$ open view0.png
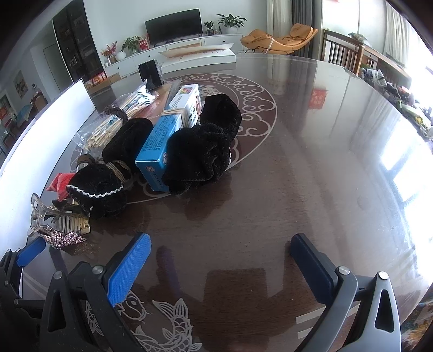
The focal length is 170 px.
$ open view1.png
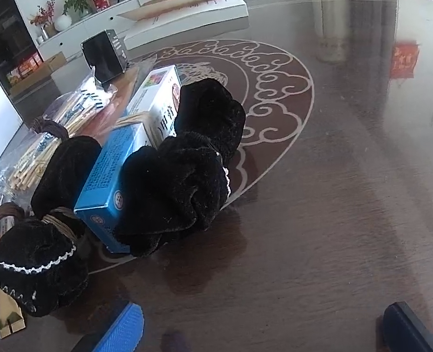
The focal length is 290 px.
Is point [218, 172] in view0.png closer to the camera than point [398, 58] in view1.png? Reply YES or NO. YES
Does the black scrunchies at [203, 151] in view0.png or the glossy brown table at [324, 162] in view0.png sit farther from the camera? glossy brown table
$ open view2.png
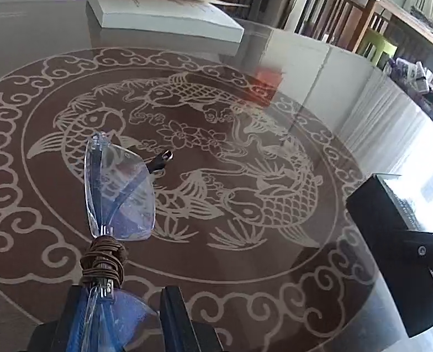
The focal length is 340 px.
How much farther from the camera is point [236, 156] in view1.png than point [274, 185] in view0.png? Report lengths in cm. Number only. 4.3
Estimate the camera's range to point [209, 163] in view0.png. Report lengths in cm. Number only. 11.5
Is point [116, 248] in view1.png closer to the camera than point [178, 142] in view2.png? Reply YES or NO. YES
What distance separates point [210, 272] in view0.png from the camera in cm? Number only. 10.8
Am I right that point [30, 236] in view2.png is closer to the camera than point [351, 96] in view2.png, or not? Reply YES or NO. YES
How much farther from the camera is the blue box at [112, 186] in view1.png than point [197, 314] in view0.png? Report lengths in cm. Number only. 3.7
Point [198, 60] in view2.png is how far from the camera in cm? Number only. 41.2
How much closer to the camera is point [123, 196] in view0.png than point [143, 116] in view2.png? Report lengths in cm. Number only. 15.7
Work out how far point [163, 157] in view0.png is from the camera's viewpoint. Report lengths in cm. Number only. 11.6
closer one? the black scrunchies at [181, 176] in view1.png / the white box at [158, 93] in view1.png black scrunchies
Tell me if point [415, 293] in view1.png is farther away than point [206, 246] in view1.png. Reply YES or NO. NO
